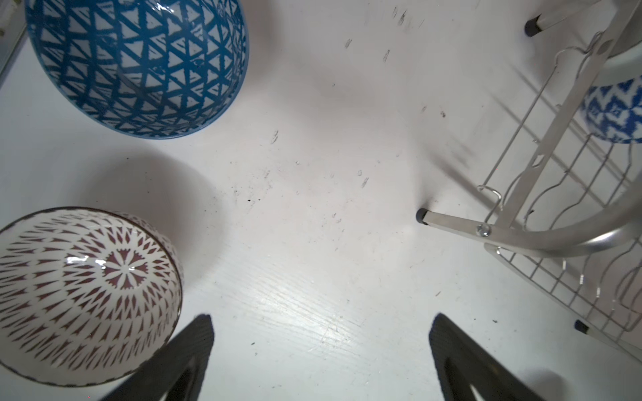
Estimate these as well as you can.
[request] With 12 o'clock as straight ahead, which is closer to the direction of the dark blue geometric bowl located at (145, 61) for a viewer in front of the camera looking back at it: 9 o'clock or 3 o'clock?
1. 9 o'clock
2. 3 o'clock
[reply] 2. 3 o'clock
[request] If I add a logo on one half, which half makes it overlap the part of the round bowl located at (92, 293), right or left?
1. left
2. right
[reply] 1. left
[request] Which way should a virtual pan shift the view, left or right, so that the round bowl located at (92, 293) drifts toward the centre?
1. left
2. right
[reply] 1. left
